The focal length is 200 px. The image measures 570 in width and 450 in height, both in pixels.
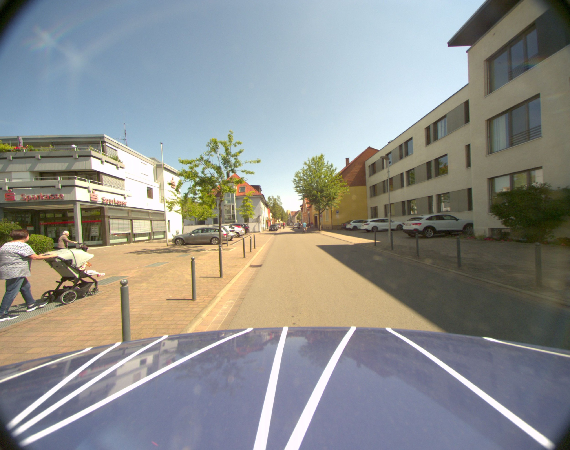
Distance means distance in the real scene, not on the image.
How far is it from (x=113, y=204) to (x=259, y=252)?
14.4 meters

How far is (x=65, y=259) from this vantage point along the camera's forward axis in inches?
163

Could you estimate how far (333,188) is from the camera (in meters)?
32.8

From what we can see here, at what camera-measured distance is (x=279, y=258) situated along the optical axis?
32.8ft

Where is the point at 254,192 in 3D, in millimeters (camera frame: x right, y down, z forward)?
(-5140, -5634, 32415)

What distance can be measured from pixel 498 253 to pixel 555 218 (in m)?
2.33

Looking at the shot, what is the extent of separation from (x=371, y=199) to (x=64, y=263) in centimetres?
3310

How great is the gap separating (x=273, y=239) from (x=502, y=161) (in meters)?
17.5

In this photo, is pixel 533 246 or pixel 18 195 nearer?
pixel 533 246

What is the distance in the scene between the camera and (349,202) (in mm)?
32899

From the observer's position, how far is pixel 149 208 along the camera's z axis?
22.0 metres

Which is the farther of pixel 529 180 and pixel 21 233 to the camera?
pixel 21 233

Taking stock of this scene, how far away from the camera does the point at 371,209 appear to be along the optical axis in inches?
1254

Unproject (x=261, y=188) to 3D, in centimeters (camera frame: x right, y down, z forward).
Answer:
(-557, -892, 4576)

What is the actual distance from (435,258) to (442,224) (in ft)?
22.9

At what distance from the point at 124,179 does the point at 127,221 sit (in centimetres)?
407

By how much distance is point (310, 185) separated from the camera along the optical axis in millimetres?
30725

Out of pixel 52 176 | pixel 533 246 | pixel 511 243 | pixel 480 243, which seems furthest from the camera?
pixel 52 176

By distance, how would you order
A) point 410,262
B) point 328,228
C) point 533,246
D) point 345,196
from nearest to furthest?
point 410,262 < point 533,246 < point 345,196 < point 328,228

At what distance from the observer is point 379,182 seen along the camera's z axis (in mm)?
28565

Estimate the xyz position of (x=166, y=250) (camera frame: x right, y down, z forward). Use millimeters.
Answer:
(-8413, 1619, 14073)

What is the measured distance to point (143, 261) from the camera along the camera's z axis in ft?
32.6

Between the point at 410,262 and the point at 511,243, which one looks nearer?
the point at 410,262
